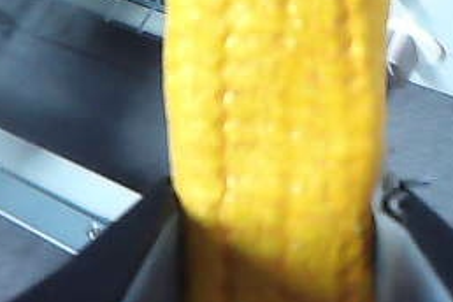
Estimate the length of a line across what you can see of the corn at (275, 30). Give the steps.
Physical size ≈ 3.2 cm
Edge pixels: (166, 32), (383, 29)
Size in pixels = √((383 - 166)² + (32 - 29)²) = 217 px
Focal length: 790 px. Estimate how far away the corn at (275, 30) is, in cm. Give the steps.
Depth = focal length × physical size / size in pixels = 790 × 3.2 / 217 = 11.6 cm
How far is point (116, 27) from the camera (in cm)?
53.1
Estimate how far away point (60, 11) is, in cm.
55.0
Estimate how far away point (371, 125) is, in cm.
11.8
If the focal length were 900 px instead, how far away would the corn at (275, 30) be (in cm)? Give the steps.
Depth = focal length × physical size / size in pixels = 900 × 3.2 / 217 = 13.3 cm
